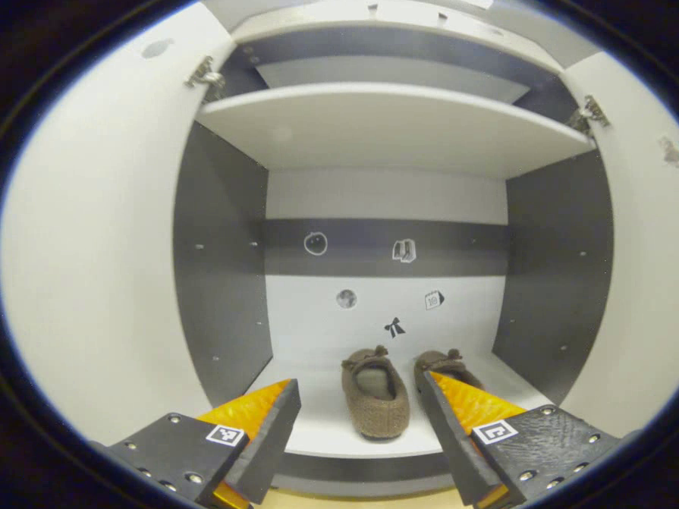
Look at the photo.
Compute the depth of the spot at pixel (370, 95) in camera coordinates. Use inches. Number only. 7.5
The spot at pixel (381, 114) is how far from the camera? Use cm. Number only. 22.9
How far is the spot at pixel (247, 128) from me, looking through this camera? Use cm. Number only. 25.7
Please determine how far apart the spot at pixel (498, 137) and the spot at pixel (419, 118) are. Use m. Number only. 0.115
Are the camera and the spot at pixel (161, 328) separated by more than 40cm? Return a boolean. false
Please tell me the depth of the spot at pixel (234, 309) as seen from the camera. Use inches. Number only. 13.0
